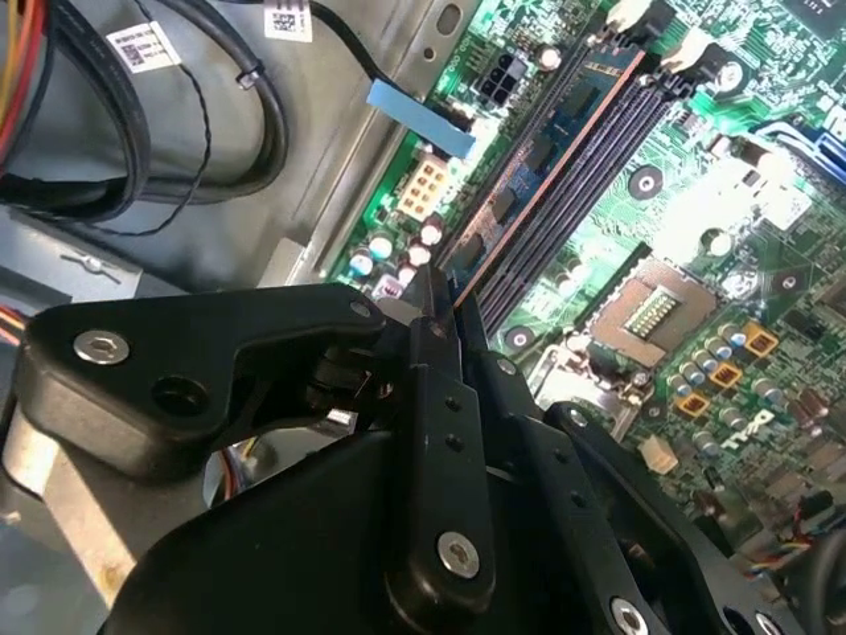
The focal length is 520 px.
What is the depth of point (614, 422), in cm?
22.9
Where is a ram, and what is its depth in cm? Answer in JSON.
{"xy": [549, 146], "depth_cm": 15.8}
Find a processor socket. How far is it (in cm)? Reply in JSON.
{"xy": [648, 311], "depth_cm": 20.7}
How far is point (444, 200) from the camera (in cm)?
17.7
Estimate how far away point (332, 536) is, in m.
0.07
